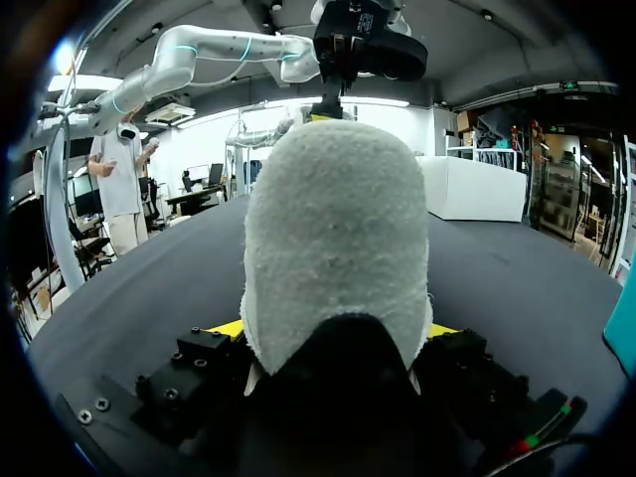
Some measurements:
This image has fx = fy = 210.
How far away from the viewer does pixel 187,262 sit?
~0.23 m
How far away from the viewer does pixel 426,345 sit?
~0.08 m
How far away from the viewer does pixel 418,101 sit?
~3.75 m
